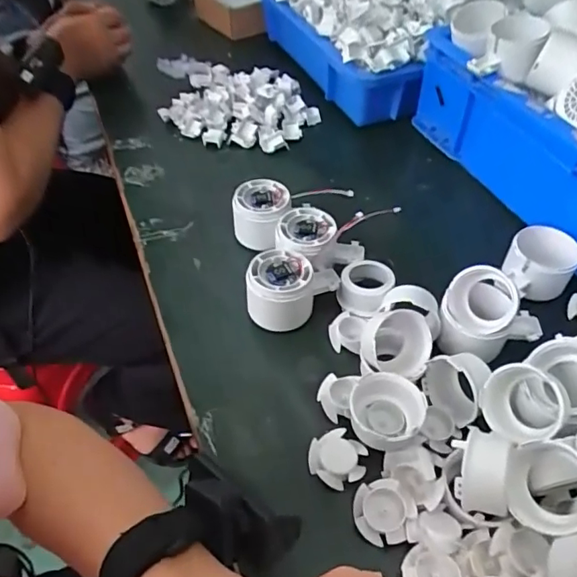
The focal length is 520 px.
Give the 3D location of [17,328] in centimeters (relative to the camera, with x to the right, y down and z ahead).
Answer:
(-35.5, 5.2, 68.4)

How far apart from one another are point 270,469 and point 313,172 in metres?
0.398

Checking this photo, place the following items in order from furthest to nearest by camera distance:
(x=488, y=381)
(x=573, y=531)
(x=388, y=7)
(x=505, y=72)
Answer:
(x=388, y=7)
(x=505, y=72)
(x=488, y=381)
(x=573, y=531)

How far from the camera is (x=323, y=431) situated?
1.308 feet

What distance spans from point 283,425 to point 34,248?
1.526 feet

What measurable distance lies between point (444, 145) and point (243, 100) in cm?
26.3

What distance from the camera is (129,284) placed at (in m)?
0.718

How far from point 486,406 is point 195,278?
281mm

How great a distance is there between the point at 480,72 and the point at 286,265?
0.305 meters

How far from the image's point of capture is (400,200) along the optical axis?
69.2cm

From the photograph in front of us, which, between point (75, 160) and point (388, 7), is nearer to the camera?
point (388, 7)

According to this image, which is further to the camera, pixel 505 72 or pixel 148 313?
pixel 148 313

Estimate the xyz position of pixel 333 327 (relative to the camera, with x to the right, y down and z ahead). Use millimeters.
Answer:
(40, 34, 457)

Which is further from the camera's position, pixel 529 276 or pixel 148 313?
pixel 148 313

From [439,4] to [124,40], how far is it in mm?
408

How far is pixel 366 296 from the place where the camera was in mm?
462

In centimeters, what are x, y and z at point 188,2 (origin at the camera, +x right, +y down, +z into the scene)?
(-17.2, -49.5, 90.3)

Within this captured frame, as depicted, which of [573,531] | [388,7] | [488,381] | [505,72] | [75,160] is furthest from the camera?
[75,160]

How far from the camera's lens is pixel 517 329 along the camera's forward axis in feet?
1.429

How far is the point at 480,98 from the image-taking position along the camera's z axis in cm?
57.2

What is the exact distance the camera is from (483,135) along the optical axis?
2.003 feet

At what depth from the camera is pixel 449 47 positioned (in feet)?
2.010

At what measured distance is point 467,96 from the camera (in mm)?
585
